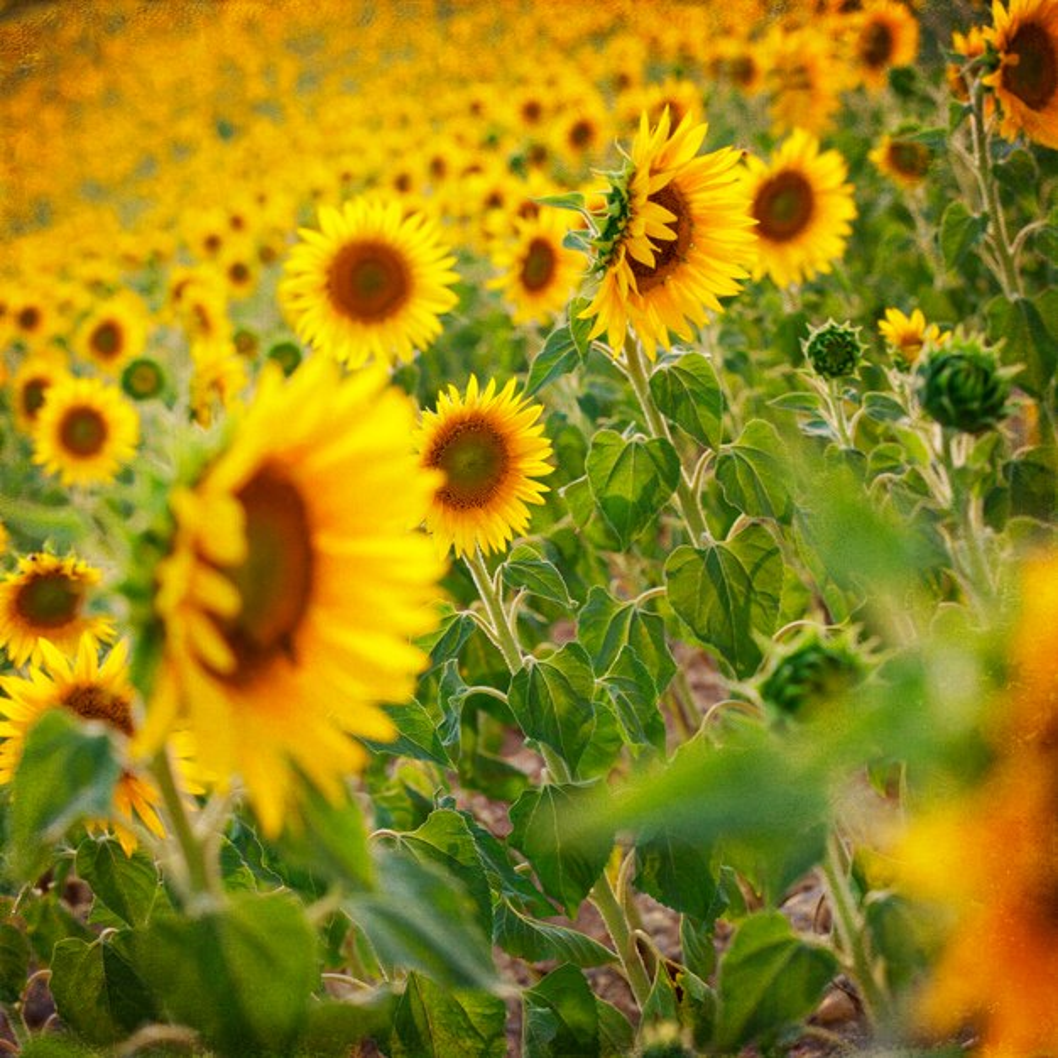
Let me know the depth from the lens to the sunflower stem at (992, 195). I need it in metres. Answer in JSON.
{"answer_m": 1.532}
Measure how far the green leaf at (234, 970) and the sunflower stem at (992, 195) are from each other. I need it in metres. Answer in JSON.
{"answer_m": 1.188}
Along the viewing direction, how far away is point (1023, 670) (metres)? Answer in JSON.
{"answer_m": 0.572}
